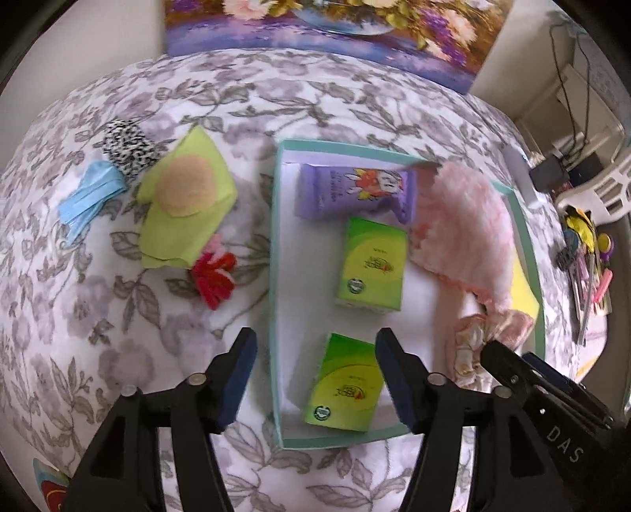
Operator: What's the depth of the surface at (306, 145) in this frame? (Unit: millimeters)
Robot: 190 mm
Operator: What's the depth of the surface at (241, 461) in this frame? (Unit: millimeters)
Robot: 139 mm
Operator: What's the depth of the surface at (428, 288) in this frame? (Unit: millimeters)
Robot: 198 mm
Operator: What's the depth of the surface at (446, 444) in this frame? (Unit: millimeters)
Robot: 45 mm
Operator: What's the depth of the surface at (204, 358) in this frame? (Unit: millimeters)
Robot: 159 mm
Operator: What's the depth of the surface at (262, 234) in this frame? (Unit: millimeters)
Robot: 191 mm
